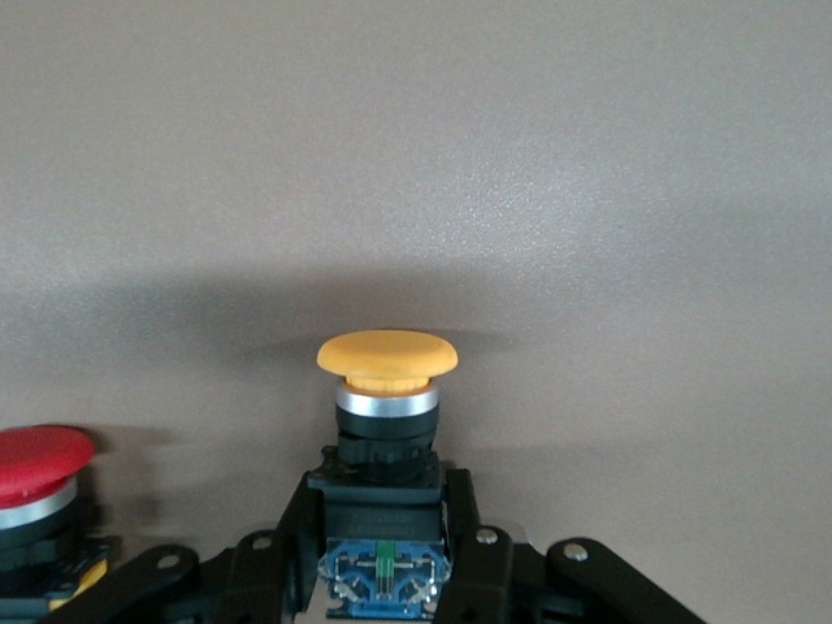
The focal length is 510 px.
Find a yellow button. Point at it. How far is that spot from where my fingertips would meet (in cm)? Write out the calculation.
Where the fingertips would meet: pixel (385, 497), depth ≈ 16.4 cm
Yellow button: pixel (388, 363), depth ≈ 13.5 cm
Forward = object depth - fingertip depth = 13.5 - 16.4 = -2.9 cm
Right of the fingertips ≈ 0.3 cm
Down from the fingertips ≈ -4.7 cm
Distance = √(forward² + right² + down²) = √((-2.9)² + 0.3² + (-4.7)²) = 5.5 cm
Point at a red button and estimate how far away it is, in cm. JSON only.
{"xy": [39, 455], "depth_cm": 14.4}
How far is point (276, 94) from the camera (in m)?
0.152
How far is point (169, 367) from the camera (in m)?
0.160
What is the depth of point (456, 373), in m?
0.162
